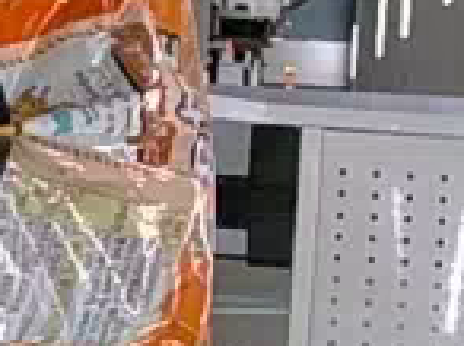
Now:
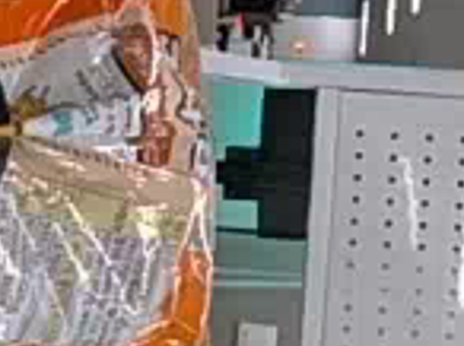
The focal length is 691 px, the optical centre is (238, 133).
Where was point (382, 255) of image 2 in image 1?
[366, 291]
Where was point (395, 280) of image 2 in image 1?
[378, 316]
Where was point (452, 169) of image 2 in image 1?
[433, 207]
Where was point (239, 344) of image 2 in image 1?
out of view
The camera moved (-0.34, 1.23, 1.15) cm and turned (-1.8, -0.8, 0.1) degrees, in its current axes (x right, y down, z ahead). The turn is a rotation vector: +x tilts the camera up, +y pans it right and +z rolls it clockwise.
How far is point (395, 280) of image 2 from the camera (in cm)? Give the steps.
Same point in image 1: (378, 316)
Lens distortion: small
With the camera's turn undone = (378, 316) rotated by (1.8, 0.8, -0.1) degrees = (387, 293)
Disparity in y = 293 - 280 = 13 px
Pixels from centre = 293 - 133 = 160 px
Depth = (focal length · move down - pixels from centre · move ahead) / disparity = (691 · 1.23 - 160 · 1.15) / 13 = (849.93 - 184) / 13 = 665.93 / 13 = 51.2 cm
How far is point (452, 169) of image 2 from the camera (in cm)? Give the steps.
Same point in image 1: (433, 207)
Lens distortion: small
With the camera's turn undone = (433, 207) rotated by (1.8, 0.8, -0.1) degrees = (443, 185)
Disparity in y = 185 - 169 = 16 px
Pixels from centre = 185 - 133 = 52 px
Depth = (focal length · move down - pixels from centre · move ahead) / disparity = (691 · 1.23 - 52 · 1.15) / 16 = (849.93 - 59.8) / 16 = 790.13 / 16 = 49.4 cm
